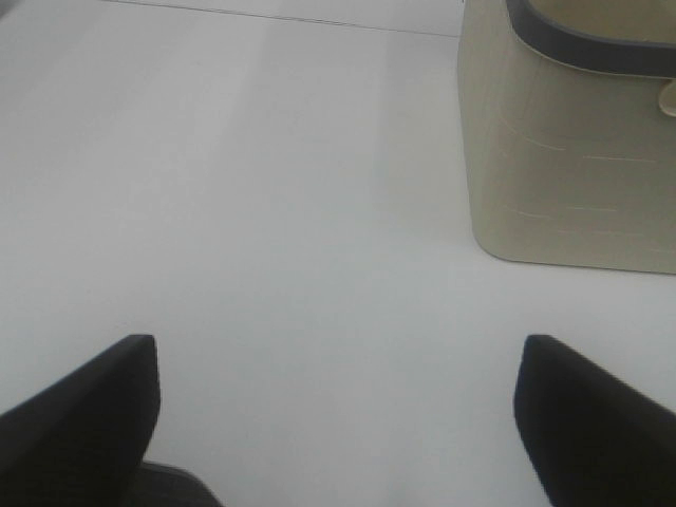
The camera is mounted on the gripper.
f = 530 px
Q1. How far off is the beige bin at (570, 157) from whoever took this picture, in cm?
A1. 34.4

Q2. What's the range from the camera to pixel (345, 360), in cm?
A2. 38.5

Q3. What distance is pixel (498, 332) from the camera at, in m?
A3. 0.402

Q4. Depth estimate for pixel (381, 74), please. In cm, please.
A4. 61.9

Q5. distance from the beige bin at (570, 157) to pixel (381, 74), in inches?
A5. 12.7

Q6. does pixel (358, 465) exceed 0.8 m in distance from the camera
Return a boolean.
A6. false

